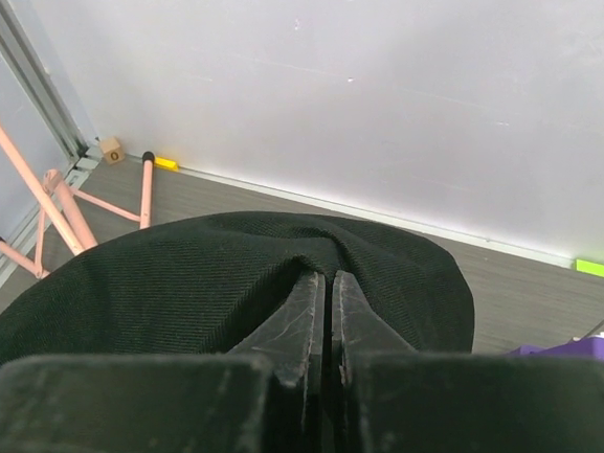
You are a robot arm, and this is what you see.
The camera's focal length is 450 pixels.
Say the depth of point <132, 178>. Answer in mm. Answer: ~787 millimetres
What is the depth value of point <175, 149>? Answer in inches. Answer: ~30.6 inches
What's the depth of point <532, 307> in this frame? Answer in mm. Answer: ~631 millimetres
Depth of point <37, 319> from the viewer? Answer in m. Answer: ~0.168 metres
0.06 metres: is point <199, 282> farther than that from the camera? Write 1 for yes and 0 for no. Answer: 1
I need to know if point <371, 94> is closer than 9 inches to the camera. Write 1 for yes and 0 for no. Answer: 0
